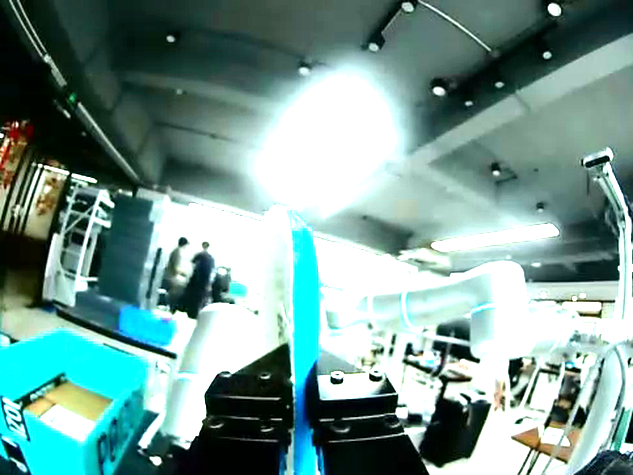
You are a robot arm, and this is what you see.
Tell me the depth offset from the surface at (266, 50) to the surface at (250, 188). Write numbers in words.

Two hundred seventy-six centimetres.

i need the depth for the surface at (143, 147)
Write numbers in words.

Three hundred thirty-four centimetres.

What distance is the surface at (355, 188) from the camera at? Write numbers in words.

Three hundred fifty-two centimetres.

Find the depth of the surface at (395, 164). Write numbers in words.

Two hundred eighty centimetres.

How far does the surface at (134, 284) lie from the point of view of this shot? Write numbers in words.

One hundred fifty-one centimetres.

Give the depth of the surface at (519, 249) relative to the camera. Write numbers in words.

Three hundred ninety-six centimetres.

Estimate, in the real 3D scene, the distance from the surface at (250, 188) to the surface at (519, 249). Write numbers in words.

Four hundred ninety centimetres.

